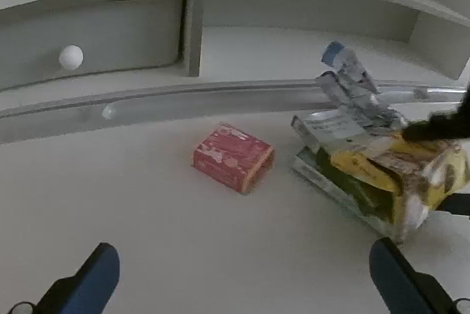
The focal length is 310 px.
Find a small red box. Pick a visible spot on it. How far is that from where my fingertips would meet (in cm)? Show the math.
Where the fingertips would meet: pixel (244, 240), depth ≈ 13.1 cm
Small red box: pixel (234, 158), depth ≈ 22.4 cm
Forward = object depth - fingertip depth = 22.4 - 13.1 = 9.3 cm
Right of the fingertips ≈ -0.8 cm
Down from the fingertips ≈ -3.6 cm
Straight-line distance = √(forward² + right² + down²) = √(9.3² + (-0.8)² + (-3.6)²) = 10.0 cm
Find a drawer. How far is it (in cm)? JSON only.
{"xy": [128, 35], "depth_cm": 27.6}
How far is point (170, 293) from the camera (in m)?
0.166
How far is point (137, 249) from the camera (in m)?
0.181
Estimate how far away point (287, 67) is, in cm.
36.9
